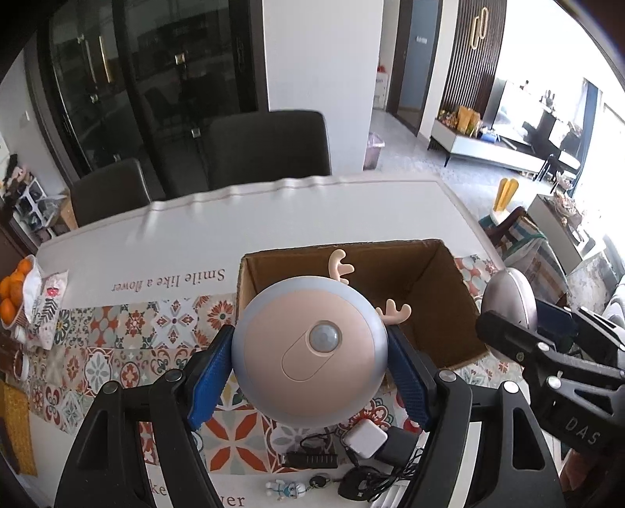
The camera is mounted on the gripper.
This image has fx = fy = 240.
<question>Which has the lower depth value, the surface at [456, 95] or the surface at [230, 101]?
Options: the surface at [456, 95] | the surface at [230, 101]</question>
<answer>the surface at [230, 101]</answer>
<question>the surface at [259, 154] or the surface at [399, 235] nearer to camera
Options: the surface at [259, 154] | the surface at [399, 235]</question>
<answer>the surface at [399, 235]</answer>
<question>what is distance of the surface at [431, 137] to the camera
Options: 48 centimetres | 210 centimetres | 101 centimetres</question>
<answer>210 centimetres</answer>
